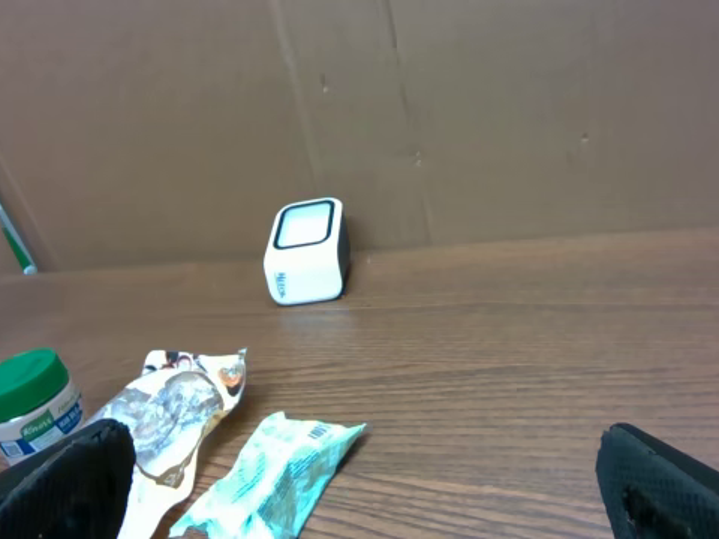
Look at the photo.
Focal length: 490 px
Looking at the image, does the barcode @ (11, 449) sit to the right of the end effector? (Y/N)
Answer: N.
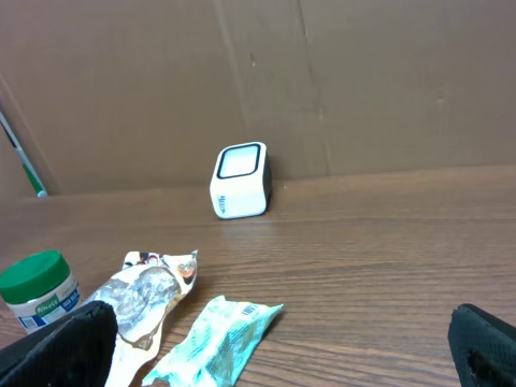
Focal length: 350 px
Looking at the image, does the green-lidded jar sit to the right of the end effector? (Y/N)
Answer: N.
